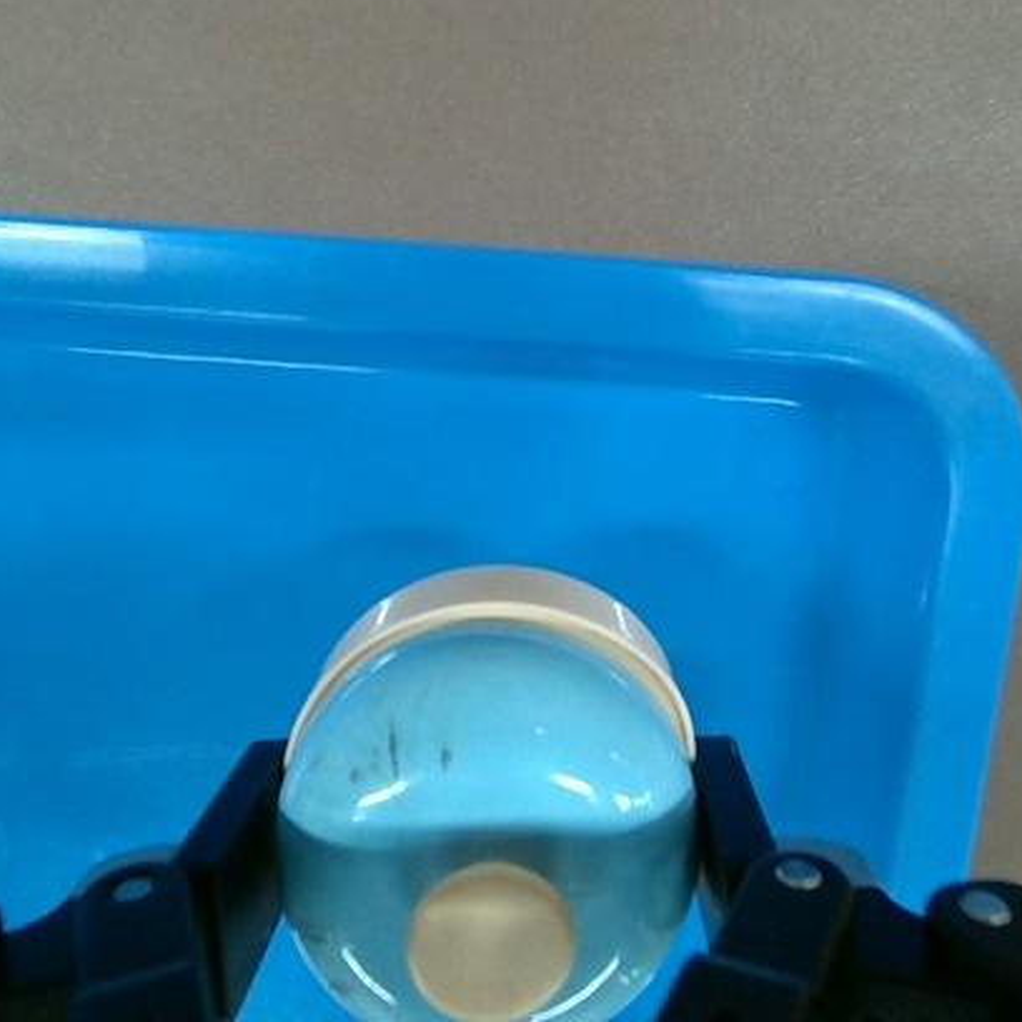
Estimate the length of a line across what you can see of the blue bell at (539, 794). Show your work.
Physical size: about 5.4 cm
Opposite edges: (281, 794), (695, 794)
Size in pixels = 695 - 281 = 414 px
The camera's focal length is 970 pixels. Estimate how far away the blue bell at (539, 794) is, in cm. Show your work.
Depth = focal length * physical size / size in pixels = 970 * 5.4 / 414 = 12.7 cm
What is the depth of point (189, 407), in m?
0.187
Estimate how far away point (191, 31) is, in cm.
17.7
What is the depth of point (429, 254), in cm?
15.0
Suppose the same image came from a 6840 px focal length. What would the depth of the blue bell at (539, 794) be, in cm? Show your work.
Depth = focal length * physical size / size in pixels = 6840 * 5.4 / 414 = 89.2 cm
